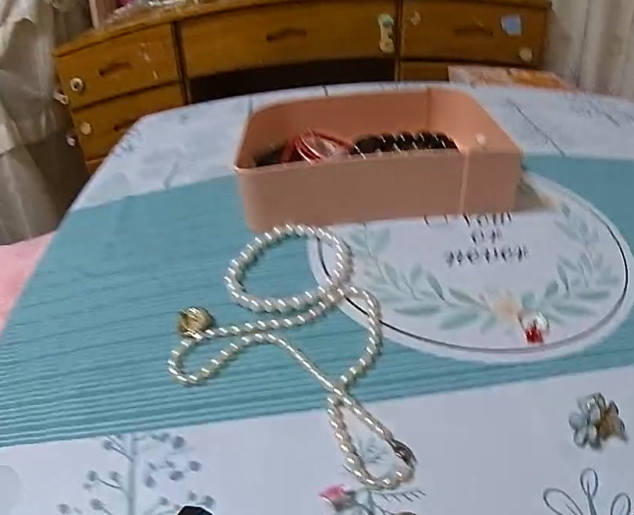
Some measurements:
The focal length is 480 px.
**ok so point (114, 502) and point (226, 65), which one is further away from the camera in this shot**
Point (226, 65).

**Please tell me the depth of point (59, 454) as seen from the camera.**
19.7 centimetres.

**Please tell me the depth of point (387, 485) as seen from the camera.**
16.6 centimetres.

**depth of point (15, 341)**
27.0 centimetres.

